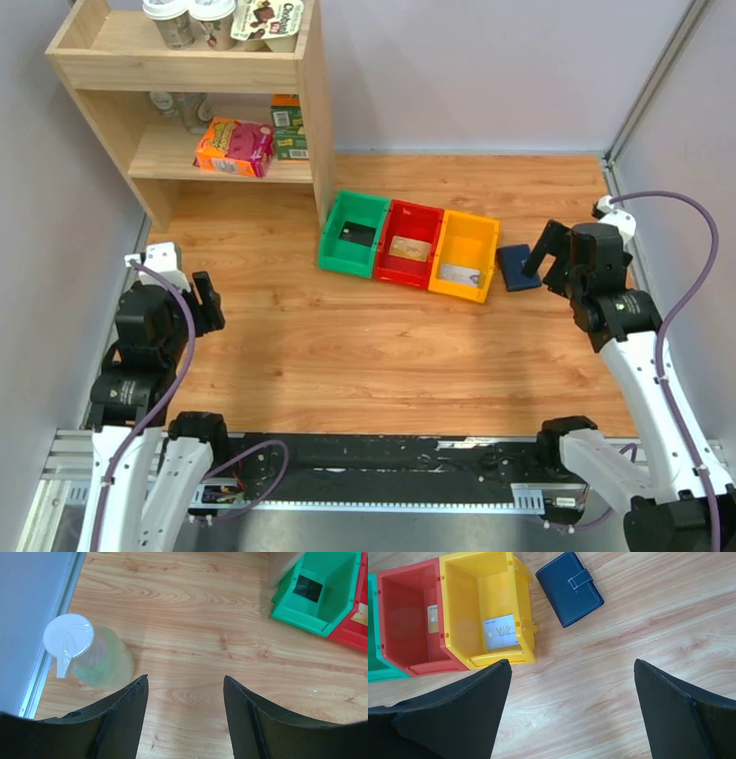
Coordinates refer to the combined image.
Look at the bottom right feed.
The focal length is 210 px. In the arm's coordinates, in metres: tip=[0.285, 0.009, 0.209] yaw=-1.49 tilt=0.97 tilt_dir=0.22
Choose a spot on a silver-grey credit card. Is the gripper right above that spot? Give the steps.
Silver-grey credit card: at (499, 631)
Where the gripper would land: (594, 662)
Offset right in the picture ≈ -0.165 m
Offset up in the picture ≈ 0.054 m
Picture right, in the arm's axes = (cos(yaw), sin(yaw)) = (cos(-1.49), sin(-1.49)) = (0.081, -0.997)
Picture up, in the arm's axes = (-sin(yaw), cos(yaw)) = (0.997, 0.081)
Move = offset right · picture right + offset up · picture up = -0.165 · (0.081, -0.997) + 0.054 · (0.997, 0.081) = (0.040, 0.169) m
New position = tip + move = (0.285, 0.009) + (0.040, 0.169) = (0.325, 0.178) m
Distance to move = √(0.040² + 0.169²) = 0.174 m
Lined up (within 0.02 m)? 0.174 ≥ 0.02, so no
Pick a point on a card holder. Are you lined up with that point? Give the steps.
Card holder: at (569, 588)
Where the gripper would land: (594, 662)
Offset right in the picture ≈ -0.034 m
Offset up in the picture ≈ 0.115 m
Picture right, in the arm's axes = (cos(yaw), sin(yaw)) = (cos(-1.49), sin(-1.49)) = (0.081, -0.997)
Picture up, in the arm's axes = (-sin(yaw), cos(yaw)) = (0.997, 0.081)
Move = offset right · picture right + offset up · picture up = -0.034 · (0.081, -0.997) + 0.115 · (0.997, 0.081) = (0.112, 0.043) m
New position = tip + move = (0.285, 0.009) + (0.112, 0.043) = (0.397, 0.052) m
Distance to move = √(0.112² + 0.043²) = 0.120 m
Lined up (within 0.02 m)? 0.120 ≥ 0.02, so no
